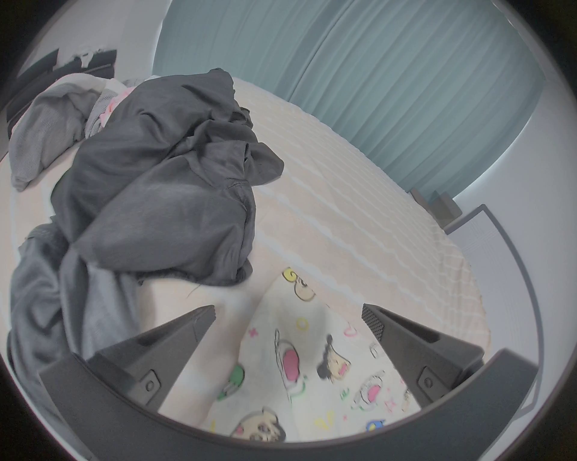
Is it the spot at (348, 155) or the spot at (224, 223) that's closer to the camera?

the spot at (224, 223)

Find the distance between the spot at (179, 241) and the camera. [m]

approximately 0.079 m

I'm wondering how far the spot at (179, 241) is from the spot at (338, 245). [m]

approximately 0.216 m

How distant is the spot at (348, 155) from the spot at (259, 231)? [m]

approximately 0.605 m

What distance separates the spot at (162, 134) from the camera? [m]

approximately 0.090 m

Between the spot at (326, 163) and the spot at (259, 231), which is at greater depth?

the spot at (326, 163)

